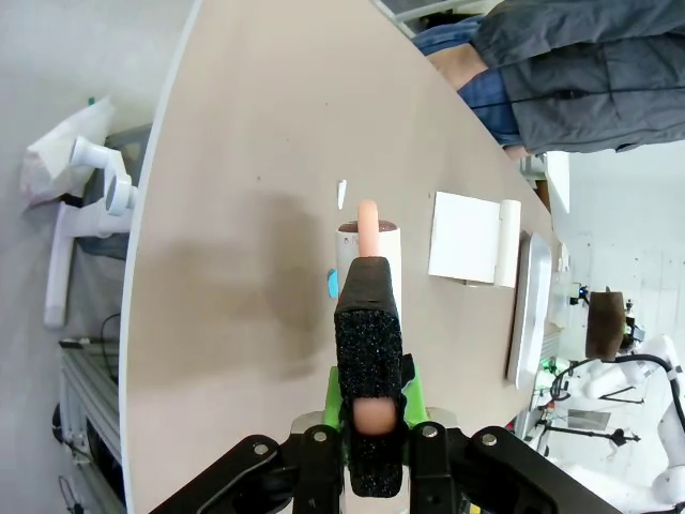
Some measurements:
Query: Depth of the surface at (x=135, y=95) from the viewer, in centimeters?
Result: roughly 89.3 centimeters
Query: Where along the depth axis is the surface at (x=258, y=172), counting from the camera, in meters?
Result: roughly 0.257 meters
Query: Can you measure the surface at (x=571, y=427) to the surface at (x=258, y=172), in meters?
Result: roughly 2.938 meters
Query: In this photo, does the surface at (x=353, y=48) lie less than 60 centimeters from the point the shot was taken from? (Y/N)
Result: Y
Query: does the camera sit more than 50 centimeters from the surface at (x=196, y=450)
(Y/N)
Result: N
